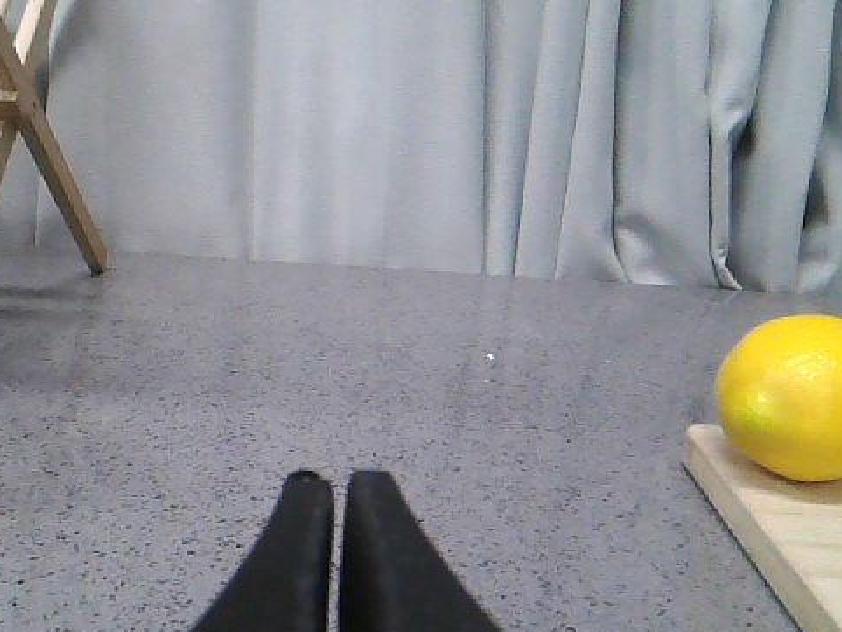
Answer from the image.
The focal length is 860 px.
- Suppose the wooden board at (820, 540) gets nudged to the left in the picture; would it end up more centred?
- Yes
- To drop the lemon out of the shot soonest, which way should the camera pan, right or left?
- Left
